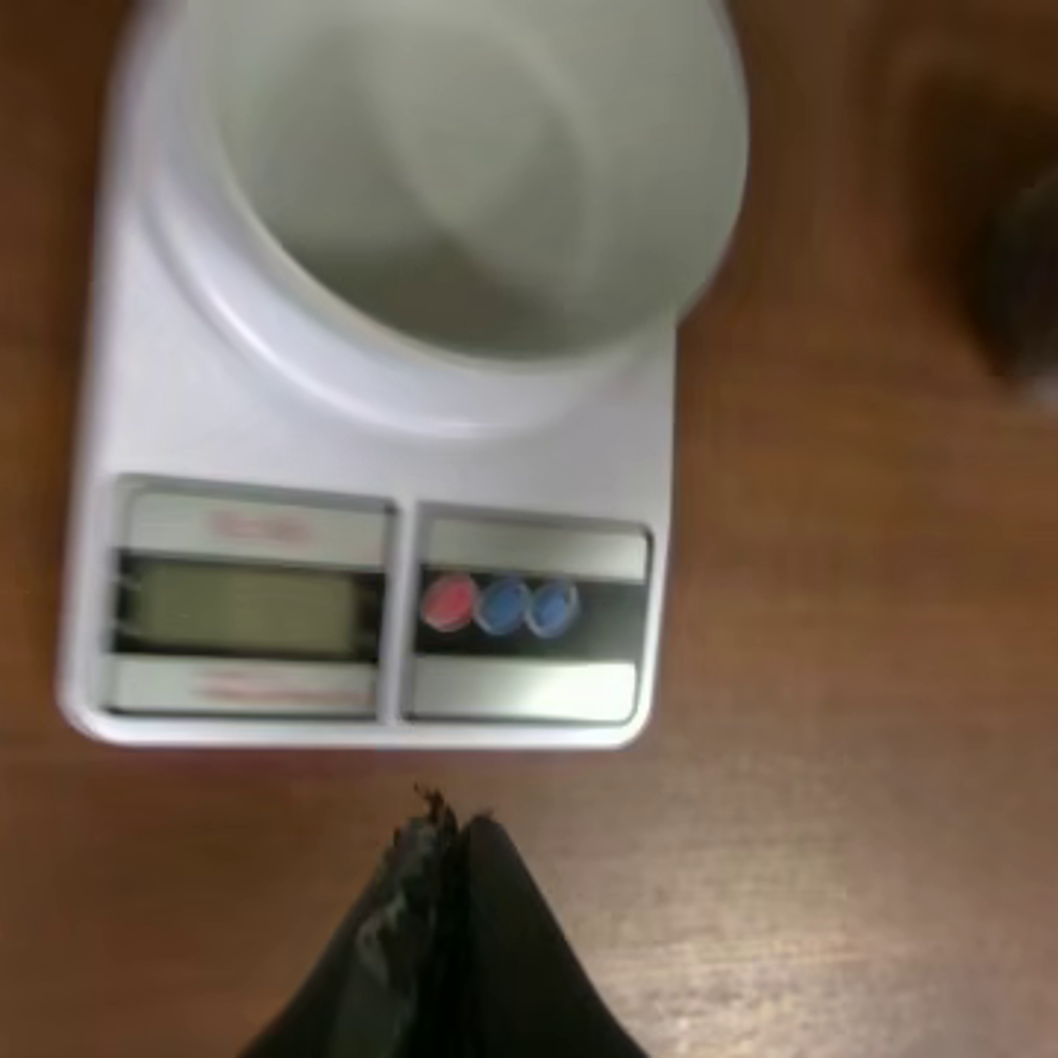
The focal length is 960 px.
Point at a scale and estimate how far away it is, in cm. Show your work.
Pixel: (374, 498)
Endpoints: (91, 346), (674, 394)
Size in pixels = sqrt((674 - 91)**2 + (394 - 346)**2) = 585 px
Real size ~ 15.2 cm
Depth = focal length * real size / size in pixels = 960 * 15.2 / 585 = 24.9 cm
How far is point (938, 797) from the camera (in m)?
0.317
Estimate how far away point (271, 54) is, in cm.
21.3
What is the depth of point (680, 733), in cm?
28.5
